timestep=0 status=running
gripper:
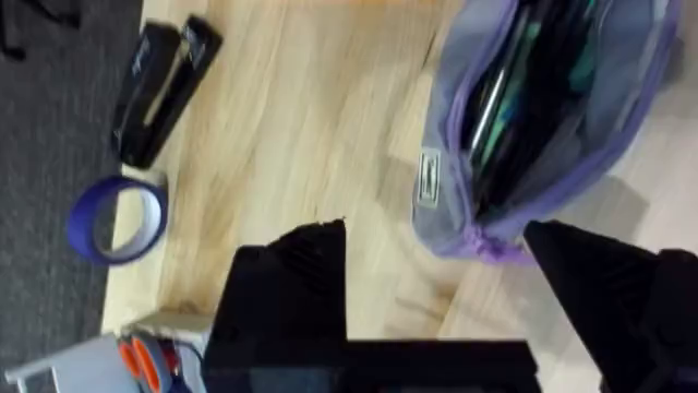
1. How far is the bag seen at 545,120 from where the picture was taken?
25.5 cm.
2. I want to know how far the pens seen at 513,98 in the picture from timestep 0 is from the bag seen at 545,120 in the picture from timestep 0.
2.6 cm.
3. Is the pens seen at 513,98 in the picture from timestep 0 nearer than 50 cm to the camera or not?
Yes.
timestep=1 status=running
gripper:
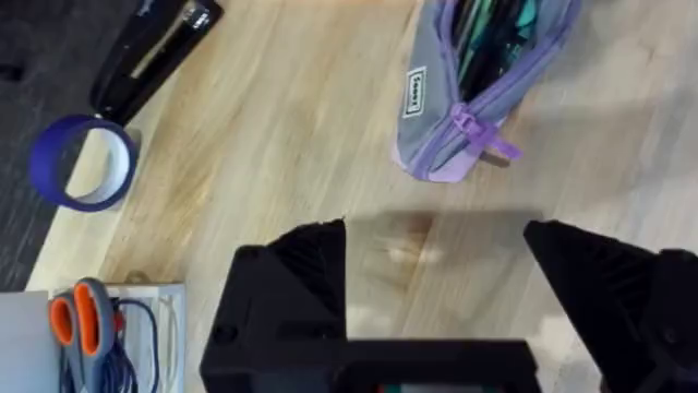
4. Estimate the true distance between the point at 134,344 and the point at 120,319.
2.8 cm.
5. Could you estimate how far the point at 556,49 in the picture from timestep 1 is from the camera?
26.9 cm.
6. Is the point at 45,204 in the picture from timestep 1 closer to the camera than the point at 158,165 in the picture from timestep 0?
No.
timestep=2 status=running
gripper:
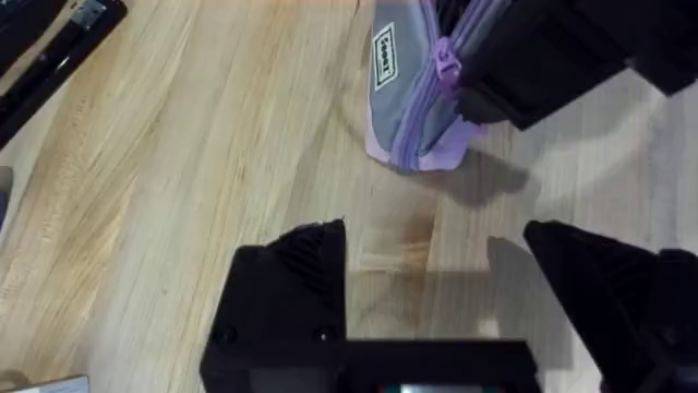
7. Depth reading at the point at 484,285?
26.6 cm.
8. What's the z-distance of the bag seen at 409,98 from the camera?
23.3 cm.
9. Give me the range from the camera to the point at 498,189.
28.1 cm.
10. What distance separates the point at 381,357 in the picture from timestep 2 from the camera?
10.0 cm.
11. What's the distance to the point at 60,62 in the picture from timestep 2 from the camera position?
33.1 cm.
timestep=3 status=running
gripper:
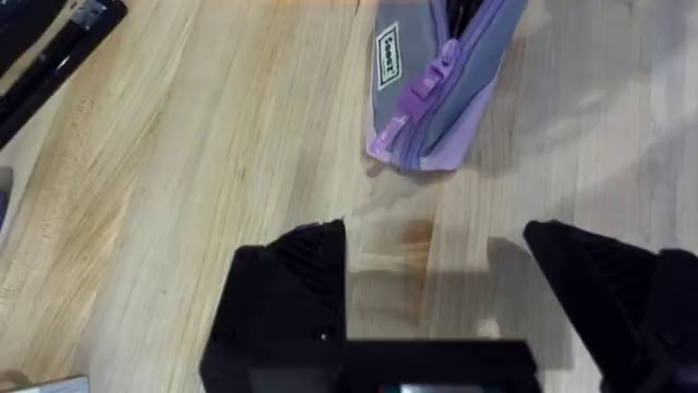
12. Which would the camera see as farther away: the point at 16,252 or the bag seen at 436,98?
The point at 16,252.
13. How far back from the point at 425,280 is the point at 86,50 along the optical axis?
6.8 cm.
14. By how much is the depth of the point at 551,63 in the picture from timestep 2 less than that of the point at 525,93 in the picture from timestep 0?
11.1 cm.
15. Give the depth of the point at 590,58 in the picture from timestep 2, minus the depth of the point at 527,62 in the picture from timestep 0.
-11.6 cm.
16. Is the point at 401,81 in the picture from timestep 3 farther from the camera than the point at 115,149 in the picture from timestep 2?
No.
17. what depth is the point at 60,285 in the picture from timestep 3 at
29.3 cm.
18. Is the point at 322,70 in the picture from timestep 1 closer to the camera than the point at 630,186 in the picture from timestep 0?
No.
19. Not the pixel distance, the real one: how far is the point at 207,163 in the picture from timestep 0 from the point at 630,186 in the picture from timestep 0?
37.5 cm.
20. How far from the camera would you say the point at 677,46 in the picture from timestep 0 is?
25.1 cm.
